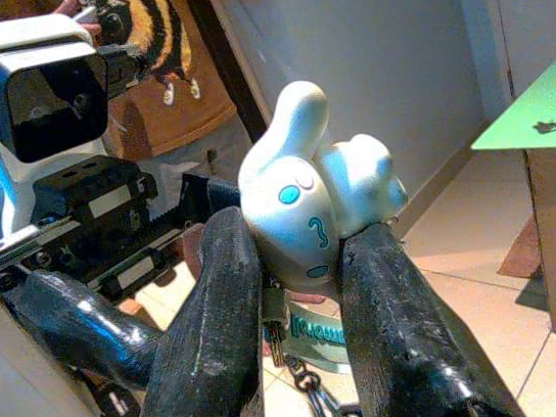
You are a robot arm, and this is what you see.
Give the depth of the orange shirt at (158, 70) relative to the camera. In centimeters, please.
92.3 centimeters

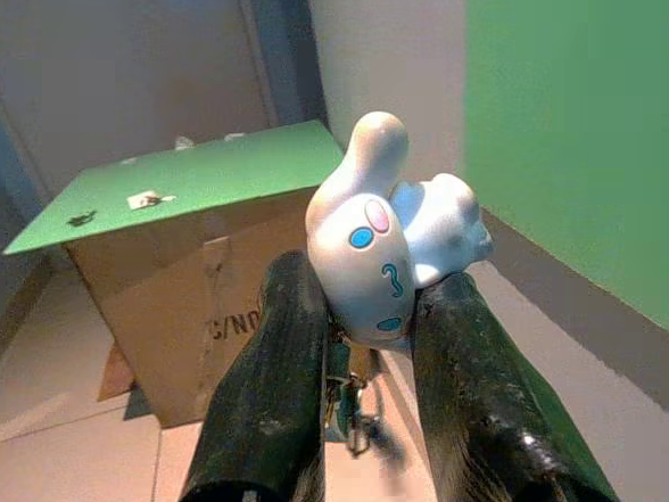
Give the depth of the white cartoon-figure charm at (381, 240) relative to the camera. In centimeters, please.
8.4 centimeters

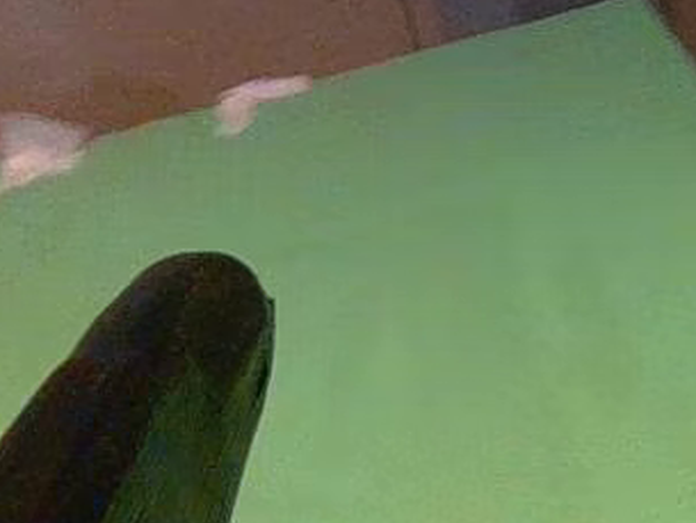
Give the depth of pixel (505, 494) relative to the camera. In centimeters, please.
25.7 centimeters

